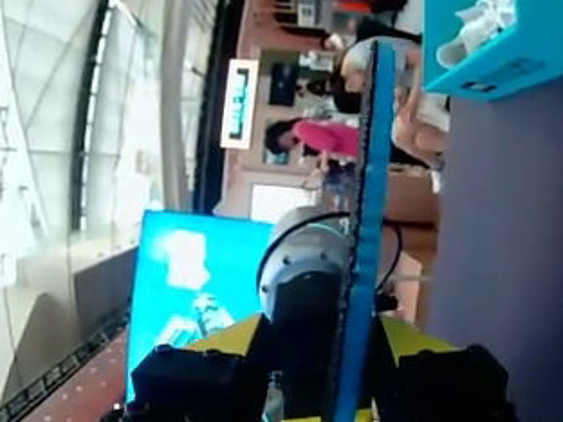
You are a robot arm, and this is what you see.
The camera sees pixel 154,343 at a depth of 5.0 feet.
The camera is separated from pixel 349,2 by 14.9 feet.
The picture puts pixel 441,291 at a depth of 2.8 feet.
The depth at pixel 51,323 is 15.6 feet.
The picture puts pixel 76,170 at a depth of 18.3 feet.
The distance from the camera to pixel 130,96 is 19.4 feet.
The distance separating pixel 130,96 and pixel 349,2 is roughly 12.6 feet.
